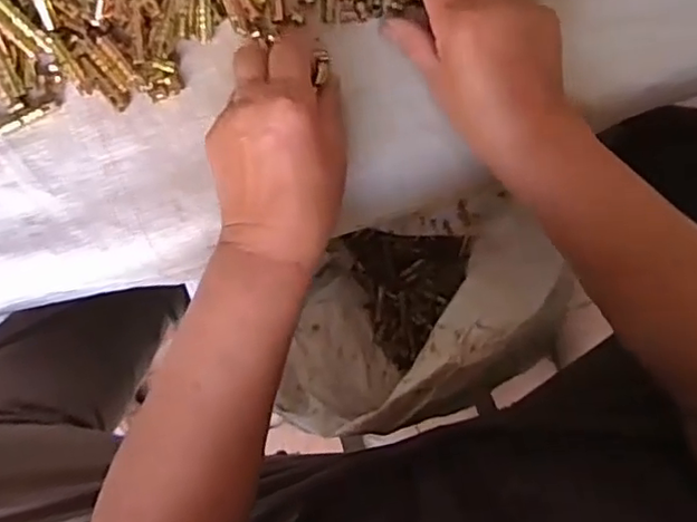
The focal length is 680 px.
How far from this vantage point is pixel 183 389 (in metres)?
0.38

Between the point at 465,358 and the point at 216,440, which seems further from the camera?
the point at 465,358

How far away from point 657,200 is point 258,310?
0.24 metres

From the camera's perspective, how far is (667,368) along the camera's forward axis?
1.309 feet

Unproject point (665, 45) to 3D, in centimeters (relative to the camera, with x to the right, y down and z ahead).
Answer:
(21.9, -15.0, 45.5)

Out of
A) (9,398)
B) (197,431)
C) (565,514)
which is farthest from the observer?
(9,398)

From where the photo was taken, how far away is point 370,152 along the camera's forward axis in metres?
0.48

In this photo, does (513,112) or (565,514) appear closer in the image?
(565,514)

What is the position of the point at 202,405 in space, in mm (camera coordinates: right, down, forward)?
(-78, 78, 373)

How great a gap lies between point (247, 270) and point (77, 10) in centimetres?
20.4

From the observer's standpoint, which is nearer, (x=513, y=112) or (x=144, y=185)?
(x=513, y=112)

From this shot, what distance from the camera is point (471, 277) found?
1.717ft

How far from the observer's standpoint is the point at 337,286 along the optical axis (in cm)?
66.9

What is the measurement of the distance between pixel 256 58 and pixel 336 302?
1.015 ft

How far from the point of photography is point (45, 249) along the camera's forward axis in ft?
1.47

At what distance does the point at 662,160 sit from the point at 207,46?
44.3 cm

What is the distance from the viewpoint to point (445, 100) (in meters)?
0.41

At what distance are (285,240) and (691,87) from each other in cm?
30.8

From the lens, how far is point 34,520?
0.49m

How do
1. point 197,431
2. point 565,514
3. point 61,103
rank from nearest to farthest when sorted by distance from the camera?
point 565,514
point 197,431
point 61,103

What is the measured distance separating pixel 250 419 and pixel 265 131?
0.16 meters

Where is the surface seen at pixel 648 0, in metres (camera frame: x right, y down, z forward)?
(0.204, -0.178, 0.450)

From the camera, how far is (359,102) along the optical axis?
467mm
